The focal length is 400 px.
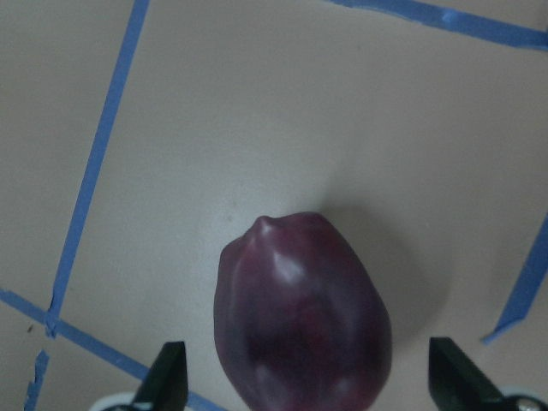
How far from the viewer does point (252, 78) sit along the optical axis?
21.5 cm

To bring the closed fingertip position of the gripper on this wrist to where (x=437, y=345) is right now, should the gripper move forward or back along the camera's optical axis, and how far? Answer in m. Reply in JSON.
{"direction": "back", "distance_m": 0.023}

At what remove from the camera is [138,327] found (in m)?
0.242

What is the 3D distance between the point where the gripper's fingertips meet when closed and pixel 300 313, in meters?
0.017

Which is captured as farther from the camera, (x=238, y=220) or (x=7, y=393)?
(x=7, y=393)

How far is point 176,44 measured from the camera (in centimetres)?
22.7

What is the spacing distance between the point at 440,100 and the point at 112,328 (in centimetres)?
22.7

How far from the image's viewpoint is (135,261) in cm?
24.0

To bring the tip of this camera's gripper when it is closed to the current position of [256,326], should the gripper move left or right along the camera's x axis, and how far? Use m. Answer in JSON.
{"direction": "left", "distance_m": 0.019}

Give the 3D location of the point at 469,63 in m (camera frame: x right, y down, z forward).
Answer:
(0.090, -0.066, 0.185)

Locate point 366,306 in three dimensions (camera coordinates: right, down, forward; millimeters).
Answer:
(36, 40, 158)

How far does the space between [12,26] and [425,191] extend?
0.913ft

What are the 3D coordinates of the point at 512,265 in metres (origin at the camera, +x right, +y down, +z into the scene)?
(0.109, 0.027, 0.183)

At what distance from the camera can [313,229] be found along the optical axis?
166 millimetres

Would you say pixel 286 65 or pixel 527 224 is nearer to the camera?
pixel 527 224

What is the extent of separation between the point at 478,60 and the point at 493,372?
0.147m

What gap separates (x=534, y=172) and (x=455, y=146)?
36mm

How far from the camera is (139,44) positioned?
0.234m

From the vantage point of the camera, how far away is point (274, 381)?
15.5 cm

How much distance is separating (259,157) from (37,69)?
16.3 centimetres

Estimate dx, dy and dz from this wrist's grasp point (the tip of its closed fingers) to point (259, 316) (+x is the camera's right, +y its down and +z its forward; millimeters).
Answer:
(-18, -13, -1)

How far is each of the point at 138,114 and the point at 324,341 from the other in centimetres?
16.8

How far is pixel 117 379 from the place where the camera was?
247mm

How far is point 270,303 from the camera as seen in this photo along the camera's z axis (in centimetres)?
15.7

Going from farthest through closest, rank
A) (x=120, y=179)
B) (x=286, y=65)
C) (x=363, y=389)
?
(x=120, y=179) > (x=286, y=65) > (x=363, y=389)

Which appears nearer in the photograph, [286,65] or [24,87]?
[286,65]

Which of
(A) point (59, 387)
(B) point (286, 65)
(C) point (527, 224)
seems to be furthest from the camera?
(A) point (59, 387)
